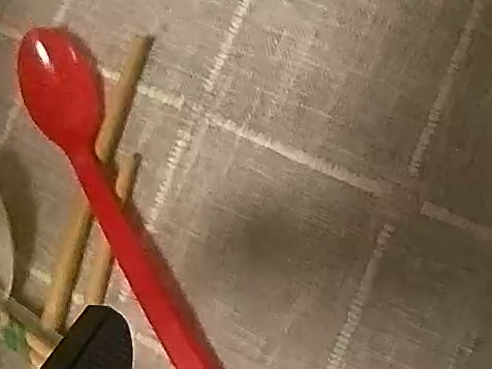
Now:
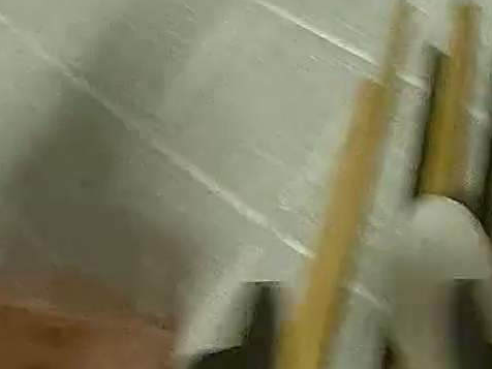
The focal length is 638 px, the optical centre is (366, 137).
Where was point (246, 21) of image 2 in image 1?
out of view
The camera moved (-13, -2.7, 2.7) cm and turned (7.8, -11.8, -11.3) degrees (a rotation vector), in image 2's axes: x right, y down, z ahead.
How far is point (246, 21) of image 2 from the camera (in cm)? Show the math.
Match in image 1: out of view, so can't triangulate
Depth ≈ 26.6 cm
